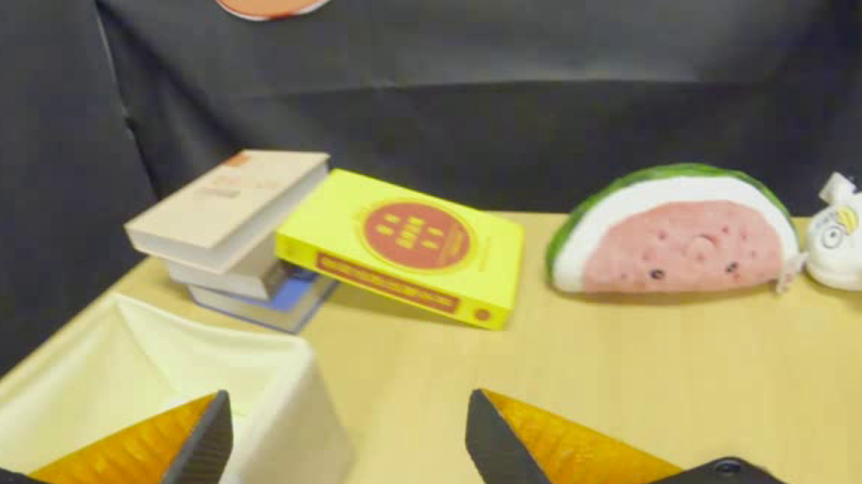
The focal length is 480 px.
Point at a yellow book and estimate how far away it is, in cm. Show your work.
Position in the image: (410, 245)
Edge pixels: (296, 209), (518, 281)
Apparent span = √((518 - 296)² + (281 - 209)²) = 233 px
Actual span ≈ 26.2 cm
Distance from the camera = focal length × actual span / apparent span = 480 × 26.2 / 233 = 54.0 cm
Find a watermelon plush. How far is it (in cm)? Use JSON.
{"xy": [687, 230], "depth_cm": 41.2}
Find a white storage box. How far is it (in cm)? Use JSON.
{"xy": [133, 360], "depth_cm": 34.7}
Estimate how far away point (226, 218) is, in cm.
53.8
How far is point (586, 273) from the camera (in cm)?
47.7
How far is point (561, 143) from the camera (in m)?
0.728
